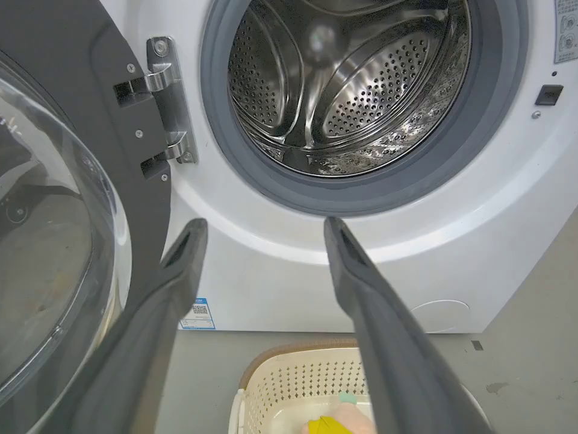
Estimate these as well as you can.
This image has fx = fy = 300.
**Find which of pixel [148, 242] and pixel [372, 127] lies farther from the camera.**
pixel [372, 127]

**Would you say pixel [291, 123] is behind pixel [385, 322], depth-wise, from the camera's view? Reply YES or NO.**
YES

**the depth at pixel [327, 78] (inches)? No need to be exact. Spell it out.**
twenty-six inches

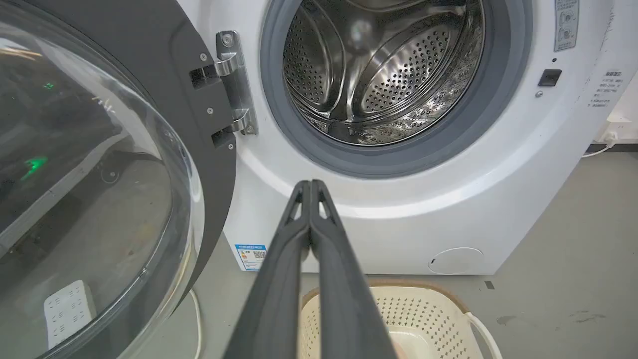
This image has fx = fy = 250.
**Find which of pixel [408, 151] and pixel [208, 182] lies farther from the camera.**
pixel [408, 151]

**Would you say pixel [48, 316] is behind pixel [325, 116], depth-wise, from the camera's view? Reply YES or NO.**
NO

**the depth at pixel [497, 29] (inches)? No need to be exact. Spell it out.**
twelve inches

